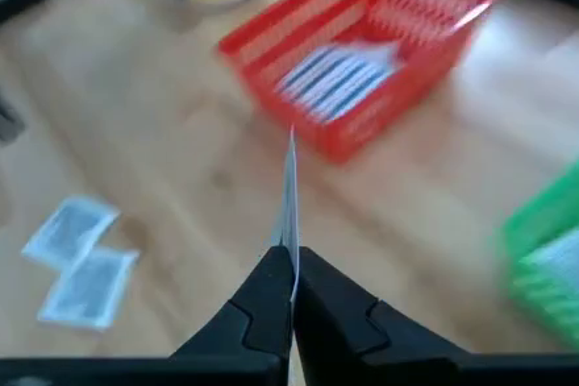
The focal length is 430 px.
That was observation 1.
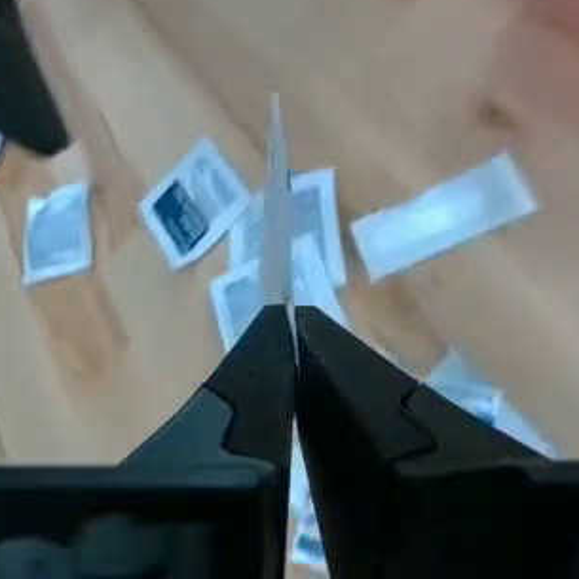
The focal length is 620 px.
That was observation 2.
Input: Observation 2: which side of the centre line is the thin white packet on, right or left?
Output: Right
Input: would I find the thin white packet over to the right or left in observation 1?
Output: Left
